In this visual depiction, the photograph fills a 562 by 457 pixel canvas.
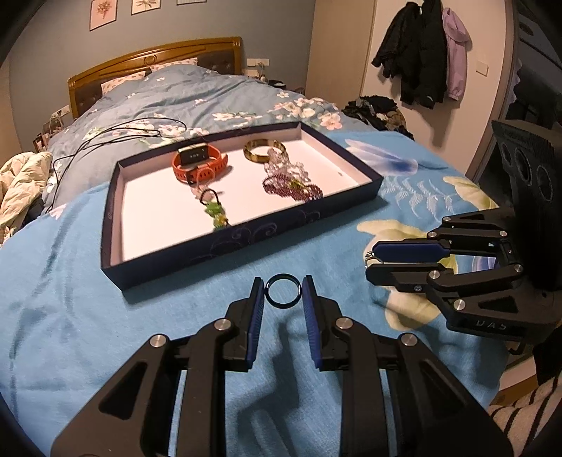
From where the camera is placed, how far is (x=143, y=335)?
118mm

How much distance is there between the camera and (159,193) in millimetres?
225

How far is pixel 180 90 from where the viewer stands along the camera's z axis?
0.964 meters

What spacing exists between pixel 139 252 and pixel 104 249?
39mm

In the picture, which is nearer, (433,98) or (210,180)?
(210,180)

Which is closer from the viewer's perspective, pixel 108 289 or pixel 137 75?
pixel 108 289

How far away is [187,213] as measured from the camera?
8.16 inches

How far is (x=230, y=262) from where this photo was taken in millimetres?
174

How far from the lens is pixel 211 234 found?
154 mm

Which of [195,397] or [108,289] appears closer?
[195,397]

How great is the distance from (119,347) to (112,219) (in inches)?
4.86

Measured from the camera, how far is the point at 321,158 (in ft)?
1.020

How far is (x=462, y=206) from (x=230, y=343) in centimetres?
38.6

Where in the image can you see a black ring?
(283, 302)

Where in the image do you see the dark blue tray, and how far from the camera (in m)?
(246, 239), 0.179 m

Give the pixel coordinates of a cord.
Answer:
(215, 211)

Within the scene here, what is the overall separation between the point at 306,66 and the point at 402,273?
2800 millimetres

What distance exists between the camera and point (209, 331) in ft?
0.241

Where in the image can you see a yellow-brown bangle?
[264, 150]

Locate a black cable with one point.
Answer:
[116,139]

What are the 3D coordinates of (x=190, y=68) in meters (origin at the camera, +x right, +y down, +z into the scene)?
(-0.788, -1.361, 1.353)

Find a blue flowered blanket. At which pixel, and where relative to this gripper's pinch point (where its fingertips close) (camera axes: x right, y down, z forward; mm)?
(141, 334), offset (-103, 43, -12)

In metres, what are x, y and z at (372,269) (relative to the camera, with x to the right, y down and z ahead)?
(0.062, 0.029, 0.138)
